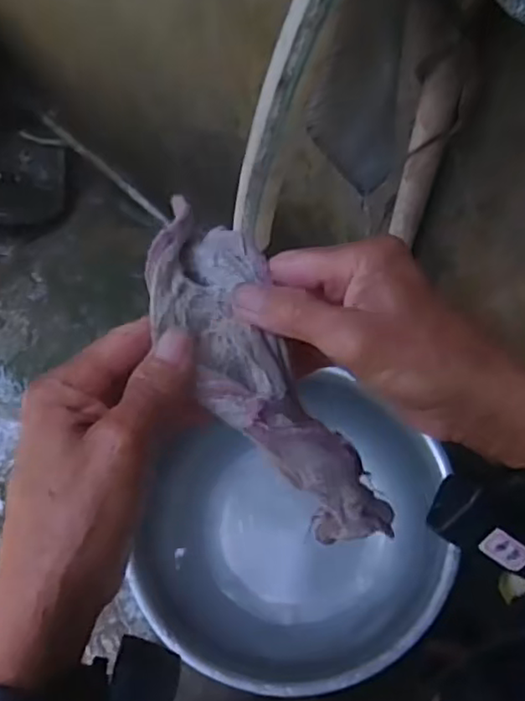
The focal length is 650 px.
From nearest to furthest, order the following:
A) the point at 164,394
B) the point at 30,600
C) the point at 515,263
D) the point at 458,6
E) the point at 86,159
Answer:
the point at 30,600 < the point at 164,394 < the point at 458,6 < the point at 515,263 < the point at 86,159

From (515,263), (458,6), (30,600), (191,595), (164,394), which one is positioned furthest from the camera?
(191,595)

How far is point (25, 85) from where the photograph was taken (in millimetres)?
1219

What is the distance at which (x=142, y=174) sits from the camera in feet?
3.479

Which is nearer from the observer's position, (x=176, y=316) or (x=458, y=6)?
(x=176, y=316)

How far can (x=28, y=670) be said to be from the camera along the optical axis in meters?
0.248

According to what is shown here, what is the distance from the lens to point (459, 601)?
75.5cm

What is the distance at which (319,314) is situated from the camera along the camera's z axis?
0.294 m

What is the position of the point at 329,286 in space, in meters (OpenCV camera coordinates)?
(0.033, -0.032, 0.325)

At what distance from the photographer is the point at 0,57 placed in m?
1.191

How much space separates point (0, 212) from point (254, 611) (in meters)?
0.854

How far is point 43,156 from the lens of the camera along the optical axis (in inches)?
48.47

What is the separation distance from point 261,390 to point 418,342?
0.269ft

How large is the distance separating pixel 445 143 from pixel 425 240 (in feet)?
0.408

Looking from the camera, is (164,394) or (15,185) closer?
(164,394)

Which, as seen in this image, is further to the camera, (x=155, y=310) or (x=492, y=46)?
(x=492, y=46)

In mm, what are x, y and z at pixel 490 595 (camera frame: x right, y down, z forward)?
(258, 277, 730)

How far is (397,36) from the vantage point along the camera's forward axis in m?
0.374

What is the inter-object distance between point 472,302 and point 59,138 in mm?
931

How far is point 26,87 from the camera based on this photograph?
121.9cm

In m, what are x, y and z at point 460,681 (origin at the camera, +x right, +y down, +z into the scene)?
(0.224, 0.376, 0.729)

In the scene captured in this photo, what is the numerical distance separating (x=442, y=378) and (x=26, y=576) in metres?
0.191

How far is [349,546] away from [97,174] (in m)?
0.812
